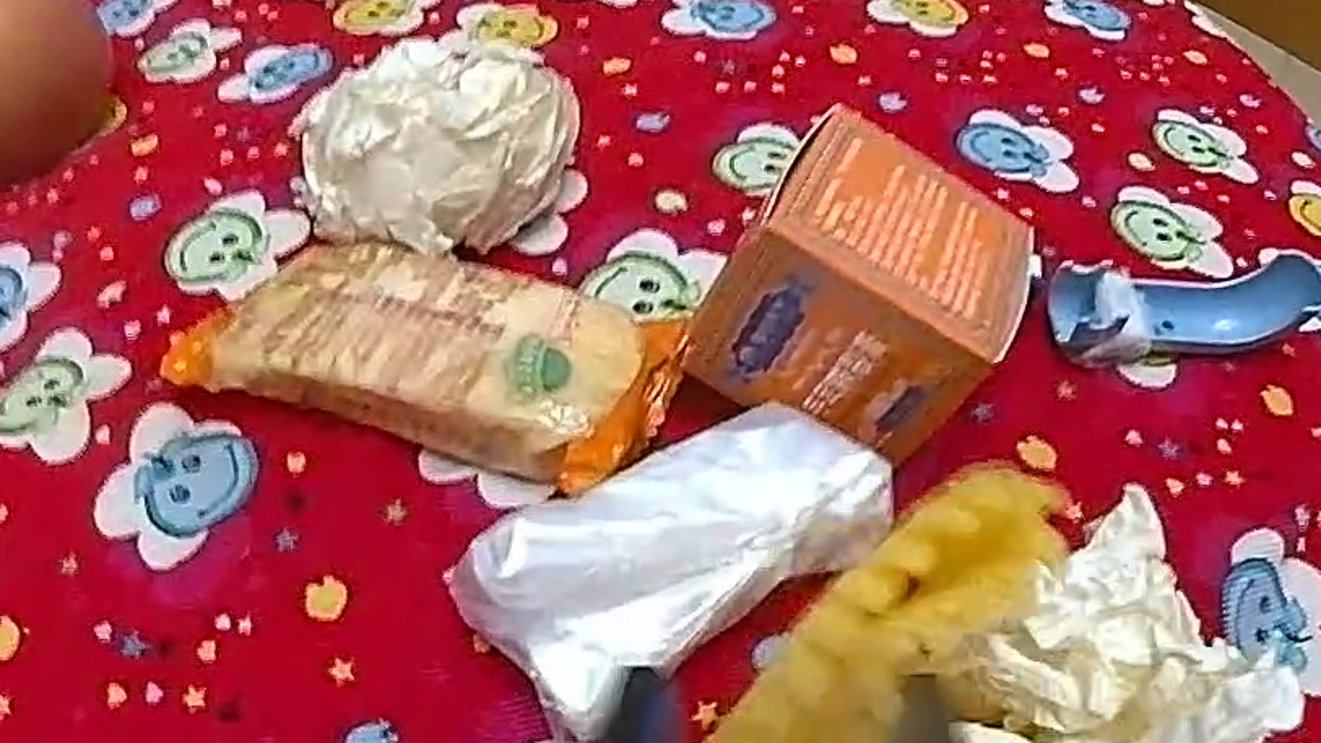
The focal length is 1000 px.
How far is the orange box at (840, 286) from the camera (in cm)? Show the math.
Real size ~ 4.6 cm
Endpoints: (751, 229), (981, 375)
Apparent size = sqrt((981 - 751)**2 + (375 - 229)**2) = 272 px
Depth = focal length * real size / apparent size = 1000 * 4.6 / 272 = 16.9 cm
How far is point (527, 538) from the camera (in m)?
0.143
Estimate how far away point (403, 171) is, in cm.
19.0
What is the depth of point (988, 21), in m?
0.332
